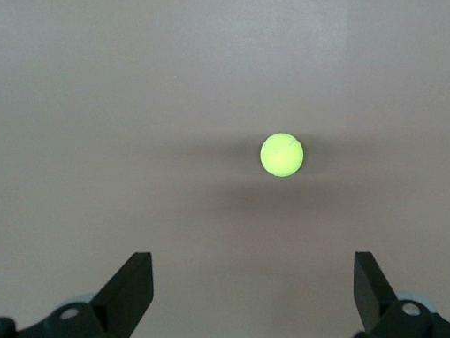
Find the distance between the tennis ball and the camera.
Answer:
Looks like 0.489m.
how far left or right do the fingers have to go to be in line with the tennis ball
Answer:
Just about 0.019m to the right.
